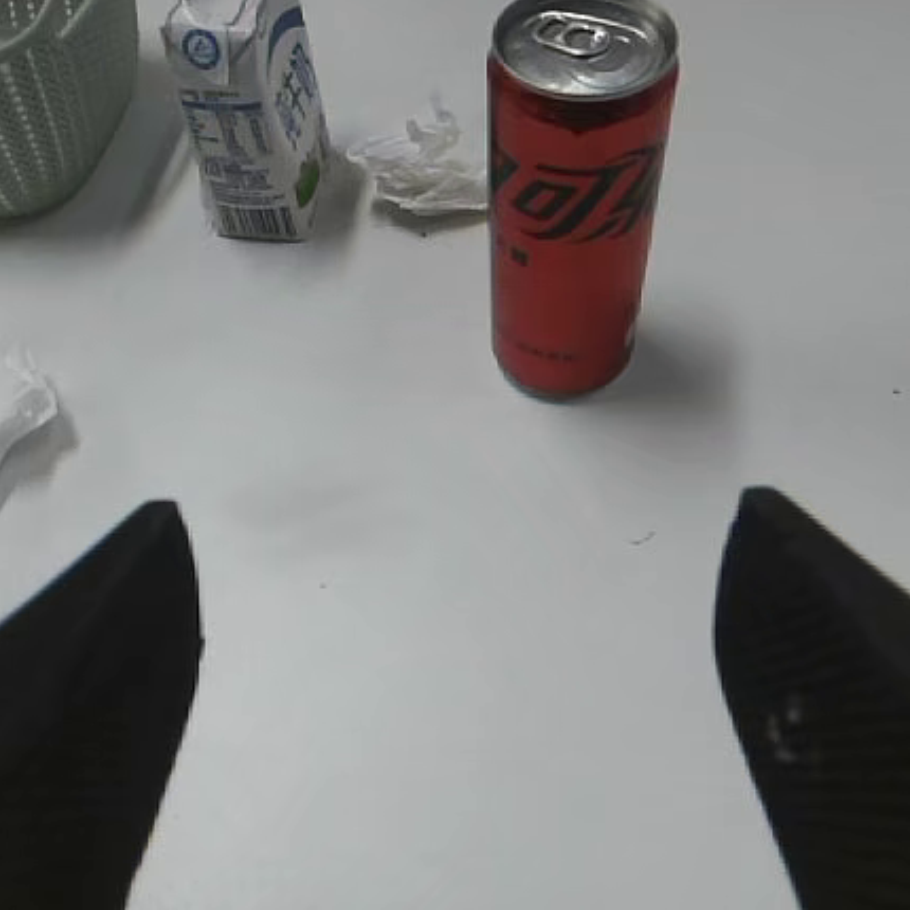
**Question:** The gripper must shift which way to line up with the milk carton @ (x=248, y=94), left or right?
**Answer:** I'd say left.

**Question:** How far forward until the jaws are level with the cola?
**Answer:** Approximately 8.1 inches.

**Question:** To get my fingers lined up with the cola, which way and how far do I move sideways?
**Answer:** Looks like 1.6 inches to the right.

